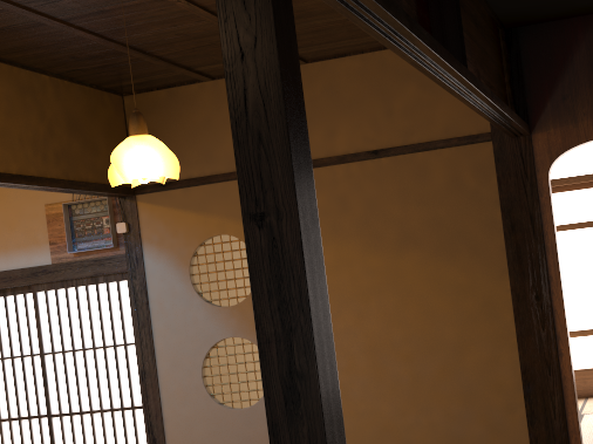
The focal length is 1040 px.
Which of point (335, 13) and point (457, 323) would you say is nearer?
point (335, 13)

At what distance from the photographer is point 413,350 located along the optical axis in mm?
5697

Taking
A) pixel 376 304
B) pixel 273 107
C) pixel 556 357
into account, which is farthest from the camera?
pixel 376 304

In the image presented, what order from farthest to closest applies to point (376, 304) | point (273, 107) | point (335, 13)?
point (376, 304), point (335, 13), point (273, 107)

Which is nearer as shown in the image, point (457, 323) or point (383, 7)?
point (383, 7)

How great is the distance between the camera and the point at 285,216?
181 centimetres

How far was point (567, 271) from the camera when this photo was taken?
13.5m

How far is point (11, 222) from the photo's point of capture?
6565 millimetres

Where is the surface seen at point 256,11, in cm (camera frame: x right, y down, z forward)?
(-7, -37, 184)

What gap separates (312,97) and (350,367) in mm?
1536

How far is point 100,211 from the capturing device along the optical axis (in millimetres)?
6348

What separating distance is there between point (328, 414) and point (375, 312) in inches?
157

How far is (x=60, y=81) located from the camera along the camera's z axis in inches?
225

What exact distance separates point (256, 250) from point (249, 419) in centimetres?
433

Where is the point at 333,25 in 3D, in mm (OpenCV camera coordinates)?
(186, -970, 5184)

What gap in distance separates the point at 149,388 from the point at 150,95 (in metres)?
1.73

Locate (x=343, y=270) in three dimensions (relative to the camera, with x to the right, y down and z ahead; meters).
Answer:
(0.27, 0.27, 5.84)

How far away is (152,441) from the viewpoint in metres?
6.21

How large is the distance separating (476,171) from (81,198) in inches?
94.5

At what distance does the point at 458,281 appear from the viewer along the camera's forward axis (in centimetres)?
562

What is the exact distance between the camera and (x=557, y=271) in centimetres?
544

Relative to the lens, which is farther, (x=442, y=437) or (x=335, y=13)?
(x=442, y=437)

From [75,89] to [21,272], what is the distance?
132cm
